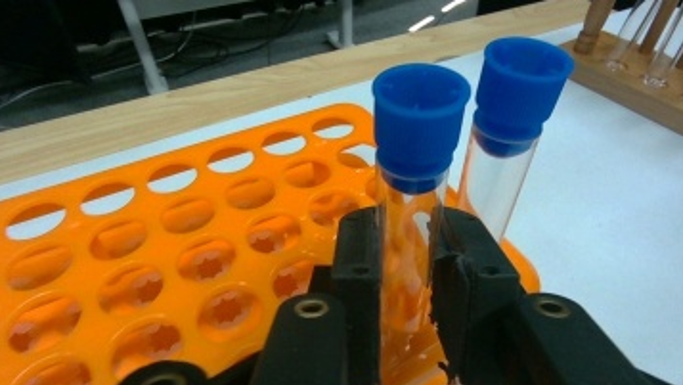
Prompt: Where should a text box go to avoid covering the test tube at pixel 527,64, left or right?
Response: left

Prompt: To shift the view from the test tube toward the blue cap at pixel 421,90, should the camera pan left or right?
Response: left

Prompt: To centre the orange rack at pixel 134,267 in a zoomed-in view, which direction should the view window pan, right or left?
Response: left

